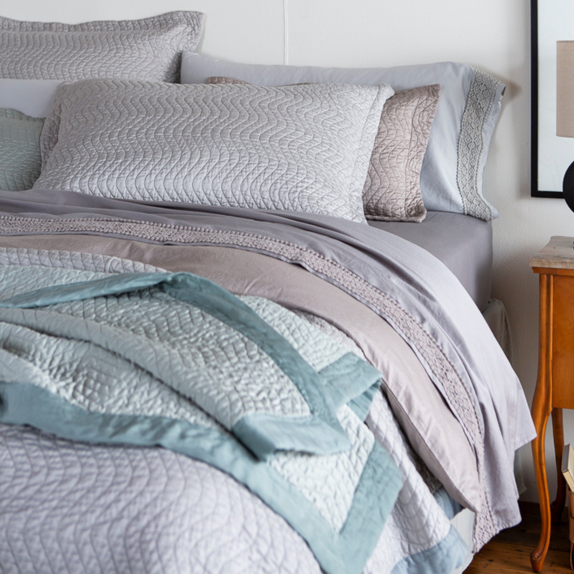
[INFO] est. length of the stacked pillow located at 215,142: 0.7 m
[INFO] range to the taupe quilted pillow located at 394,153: 2.6 m
